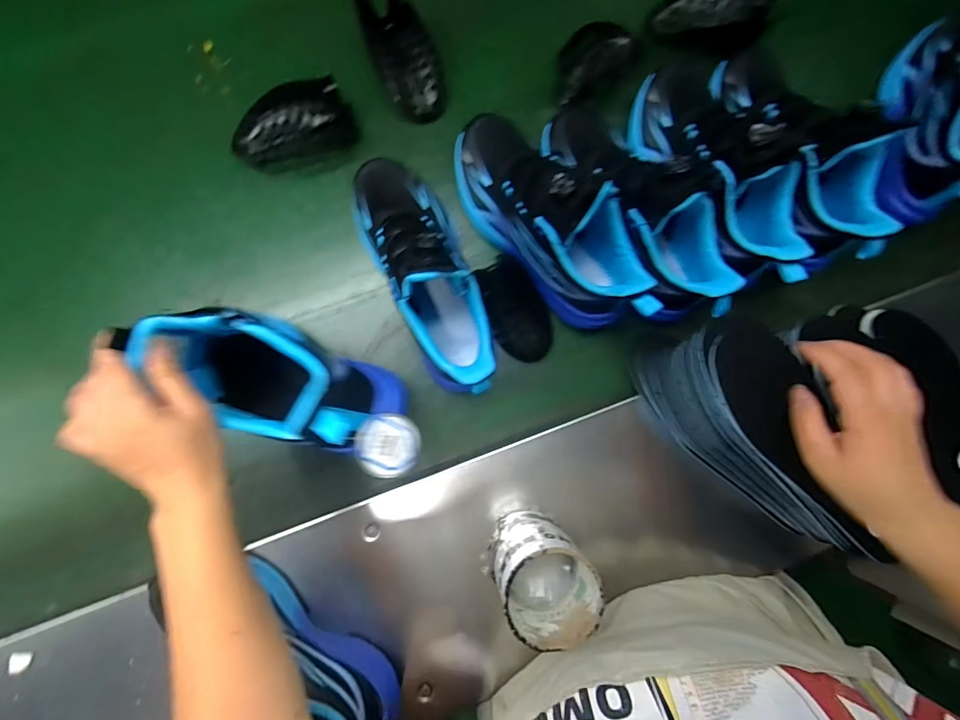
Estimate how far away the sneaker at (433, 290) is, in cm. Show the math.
Edges: (369, 160), (485, 391)
Actual size parallel to the image plane ≈ 25.8 cm
Apparent size = √((485 − 369)² + (391 − 160)²) = 258 px
Focal length ≈ 430 px
Depth = focal length × actual size ÷ apparent size = 430 × 25.8 ÷ 258 = 43.0 cm
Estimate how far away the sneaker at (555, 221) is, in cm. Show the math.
Edges: (472, 119), (642, 297)
Actual size parallel to the image plane ≈ 25.3 cm
Apparent size = √((642 − 472)² + (297 − 119)²) = 246 px
Depth = focal length × actual size ÷ apparent size = 430 × 25.3 ÷ 246 = 44.2 cm
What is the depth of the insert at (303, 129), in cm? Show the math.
Edges: (231, 144), (352, 109)
Actual size parallel to the image plane ≈ 14.2 cm
Apparent size = √((352 − 231)² + (144 − 109)²) = 126 px
Depth = focal length × actual size ÷ apparent size = 430 × 14.2 ÷ 126 = 48.5 cm
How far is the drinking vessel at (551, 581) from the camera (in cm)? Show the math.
Edges: (512, 510), (571, 647)
Actual size parallel to the image plane ≈ 13.9 cm
Apparent size = √((571 − 512)² + (647 − 510)²) = 149 px
Depth = focal length × actual size ÷ apparent size = 430 × 13.9 ÷ 149 = 40.1 cm
